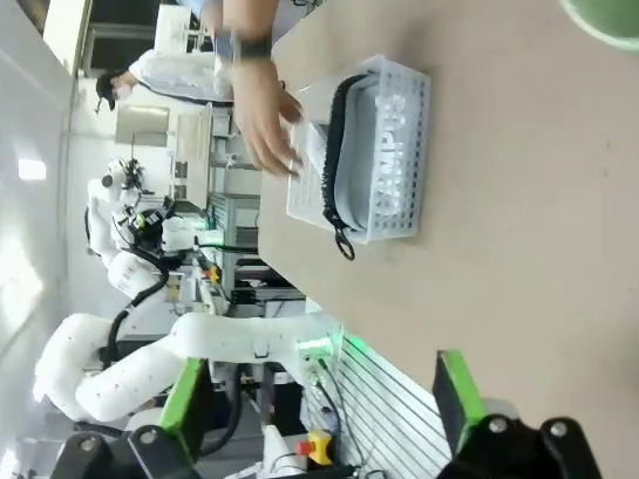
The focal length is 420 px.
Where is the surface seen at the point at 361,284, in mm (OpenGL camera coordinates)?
(63, -67, -628)

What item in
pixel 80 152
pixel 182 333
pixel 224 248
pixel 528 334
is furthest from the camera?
pixel 80 152

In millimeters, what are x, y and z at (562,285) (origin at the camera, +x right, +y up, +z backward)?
(199, -38, -307)

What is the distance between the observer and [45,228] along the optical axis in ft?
13.749

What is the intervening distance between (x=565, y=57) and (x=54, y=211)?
5537 mm

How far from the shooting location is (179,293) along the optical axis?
10.473 ft

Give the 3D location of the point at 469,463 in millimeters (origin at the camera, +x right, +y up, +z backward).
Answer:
(35, -52, -85)

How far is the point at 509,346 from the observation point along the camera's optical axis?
0.357m

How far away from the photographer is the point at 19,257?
338.1cm

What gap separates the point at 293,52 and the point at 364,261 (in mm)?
586

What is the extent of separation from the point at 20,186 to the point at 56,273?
5.471 feet

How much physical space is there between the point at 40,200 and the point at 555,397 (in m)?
5.005

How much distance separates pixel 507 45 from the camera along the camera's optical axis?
0.355 metres

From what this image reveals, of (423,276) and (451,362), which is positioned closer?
(451,362)

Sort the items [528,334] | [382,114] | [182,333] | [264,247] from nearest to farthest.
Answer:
1. [528,334]
2. [382,114]
3. [182,333]
4. [264,247]

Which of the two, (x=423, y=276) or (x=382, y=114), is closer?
(x=382, y=114)

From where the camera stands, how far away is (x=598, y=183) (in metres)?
0.275

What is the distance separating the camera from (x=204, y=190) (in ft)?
7.750

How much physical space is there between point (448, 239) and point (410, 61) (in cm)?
23.9

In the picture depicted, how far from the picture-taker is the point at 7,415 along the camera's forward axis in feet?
9.019

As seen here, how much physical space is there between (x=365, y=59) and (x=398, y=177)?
0.873 ft

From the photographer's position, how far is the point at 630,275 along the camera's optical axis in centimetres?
24.8

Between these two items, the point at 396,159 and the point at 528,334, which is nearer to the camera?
the point at 528,334
